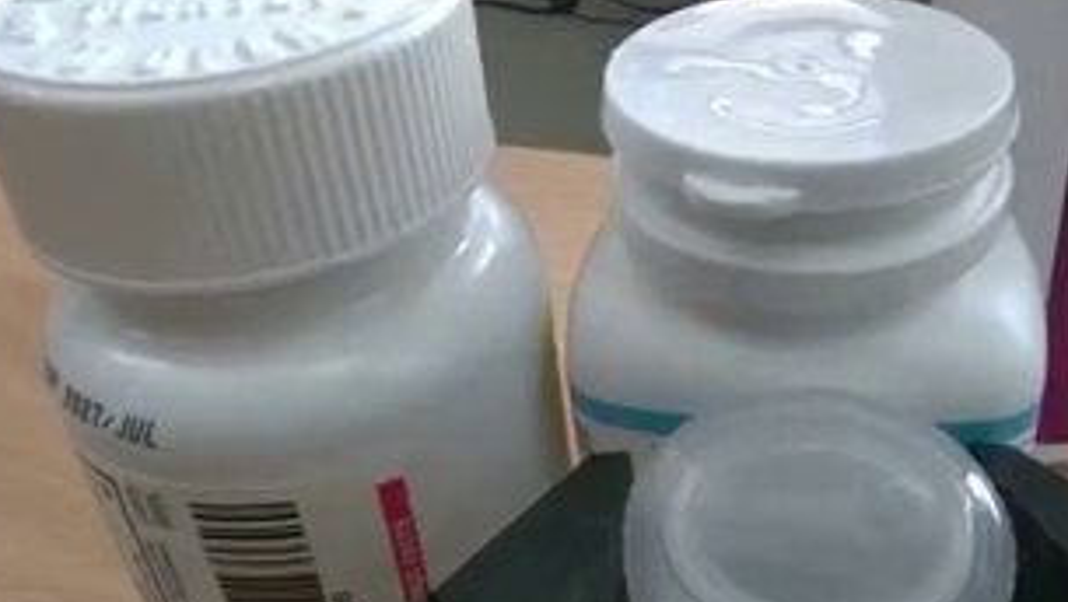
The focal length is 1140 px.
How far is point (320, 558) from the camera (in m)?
0.105
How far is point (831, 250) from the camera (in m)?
0.100
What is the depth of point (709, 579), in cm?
9.0
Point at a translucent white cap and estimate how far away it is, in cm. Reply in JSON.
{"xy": [814, 516], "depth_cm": 9.3}
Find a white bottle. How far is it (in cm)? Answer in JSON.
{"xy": [225, 75], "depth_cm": 8.5}
